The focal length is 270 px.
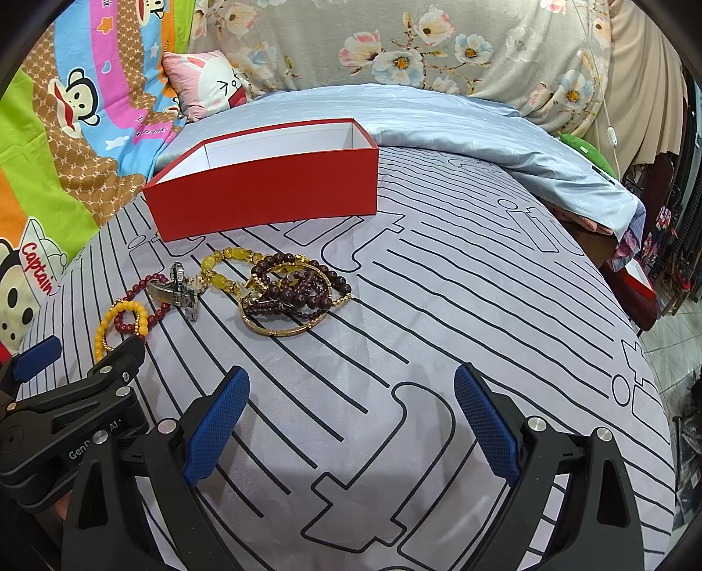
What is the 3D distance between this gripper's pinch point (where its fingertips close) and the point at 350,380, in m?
0.013

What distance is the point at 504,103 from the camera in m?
0.835

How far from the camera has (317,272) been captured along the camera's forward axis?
0.599 ft

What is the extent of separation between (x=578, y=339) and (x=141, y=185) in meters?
0.677

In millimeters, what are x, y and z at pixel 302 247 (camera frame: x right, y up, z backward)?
(-41, 39, -218)

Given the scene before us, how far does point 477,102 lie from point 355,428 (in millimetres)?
1292

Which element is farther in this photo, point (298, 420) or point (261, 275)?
point (261, 275)

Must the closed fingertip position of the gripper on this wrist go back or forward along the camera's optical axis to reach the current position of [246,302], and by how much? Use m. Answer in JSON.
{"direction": "forward", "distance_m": 0.036}

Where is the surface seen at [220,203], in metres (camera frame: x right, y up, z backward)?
(-0.122, 0.085, -0.219)

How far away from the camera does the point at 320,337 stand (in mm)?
159

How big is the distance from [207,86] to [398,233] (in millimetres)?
1010

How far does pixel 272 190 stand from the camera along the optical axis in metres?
0.221

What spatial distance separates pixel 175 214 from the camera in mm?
216

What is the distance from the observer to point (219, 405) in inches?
3.27

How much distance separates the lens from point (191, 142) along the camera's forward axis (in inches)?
16.98

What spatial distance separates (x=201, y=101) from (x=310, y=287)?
1004 millimetres

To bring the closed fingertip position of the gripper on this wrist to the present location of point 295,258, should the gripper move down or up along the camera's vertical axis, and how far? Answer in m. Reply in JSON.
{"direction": "up", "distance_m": 0.063}

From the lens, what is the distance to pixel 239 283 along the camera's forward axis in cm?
18.4

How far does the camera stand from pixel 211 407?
79 millimetres

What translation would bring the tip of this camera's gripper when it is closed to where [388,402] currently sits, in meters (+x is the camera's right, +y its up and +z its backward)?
(0.017, -0.018, -0.001)

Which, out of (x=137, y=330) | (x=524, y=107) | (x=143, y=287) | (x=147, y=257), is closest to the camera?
(x=137, y=330)

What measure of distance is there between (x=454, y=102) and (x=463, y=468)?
115.1 centimetres

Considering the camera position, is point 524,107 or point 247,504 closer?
point 247,504

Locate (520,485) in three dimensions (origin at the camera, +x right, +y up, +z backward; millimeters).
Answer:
(40, -45, -44)

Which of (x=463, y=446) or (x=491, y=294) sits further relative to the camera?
(x=491, y=294)

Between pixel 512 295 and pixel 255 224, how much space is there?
9.10 inches

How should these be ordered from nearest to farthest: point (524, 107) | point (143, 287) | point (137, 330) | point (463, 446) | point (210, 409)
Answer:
point (210, 409), point (463, 446), point (137, 330), point (143, 287), point (524, 107)
